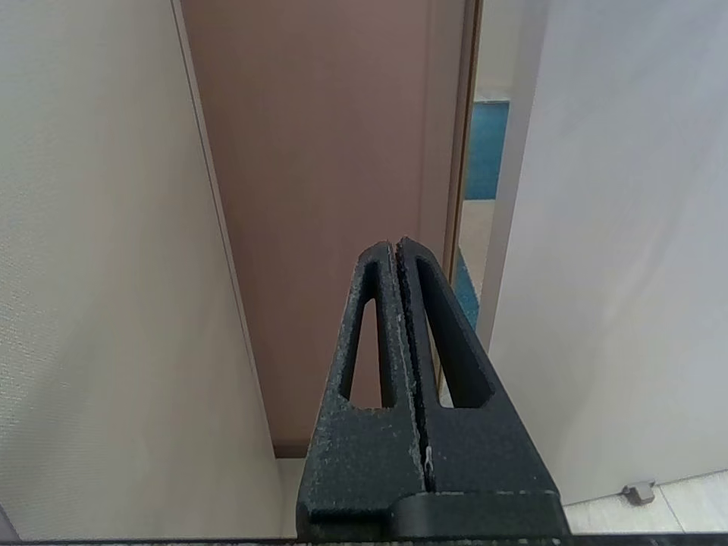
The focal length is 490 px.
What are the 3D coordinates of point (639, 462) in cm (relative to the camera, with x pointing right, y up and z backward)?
(47.0, -32.4, -84.4)

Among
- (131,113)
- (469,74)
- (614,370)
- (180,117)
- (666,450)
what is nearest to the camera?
(131,113)

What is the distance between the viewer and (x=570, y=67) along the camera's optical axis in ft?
1.488

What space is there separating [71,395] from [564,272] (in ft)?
1.689

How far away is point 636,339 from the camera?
2.161 ft

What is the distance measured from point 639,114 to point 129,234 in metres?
0.471

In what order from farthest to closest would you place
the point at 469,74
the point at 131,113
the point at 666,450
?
1. the point at 666,450
2. the point at 469,74
3. the point at 131,113

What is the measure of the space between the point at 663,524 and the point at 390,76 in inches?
32.29

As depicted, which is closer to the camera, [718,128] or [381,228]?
[718,128]

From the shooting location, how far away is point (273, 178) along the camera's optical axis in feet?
2.167

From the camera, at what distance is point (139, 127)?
0.364 m

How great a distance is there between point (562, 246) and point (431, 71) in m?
0.258

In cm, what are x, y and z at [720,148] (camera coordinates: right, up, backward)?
(36.3, 12.7, -50.9)

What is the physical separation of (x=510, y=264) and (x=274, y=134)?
1.091 ft

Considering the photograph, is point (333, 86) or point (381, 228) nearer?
point (333, 86)

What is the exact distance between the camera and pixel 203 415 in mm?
490

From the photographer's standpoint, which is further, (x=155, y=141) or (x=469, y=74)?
(x=469, y=74)

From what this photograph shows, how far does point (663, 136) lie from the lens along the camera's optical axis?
1.629 feet

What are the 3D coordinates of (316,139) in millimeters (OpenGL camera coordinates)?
(-61, 172, -635)

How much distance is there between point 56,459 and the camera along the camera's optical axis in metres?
0.245

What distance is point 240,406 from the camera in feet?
2.114

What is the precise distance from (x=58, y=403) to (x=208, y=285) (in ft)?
0.931

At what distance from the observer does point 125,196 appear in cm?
33.6
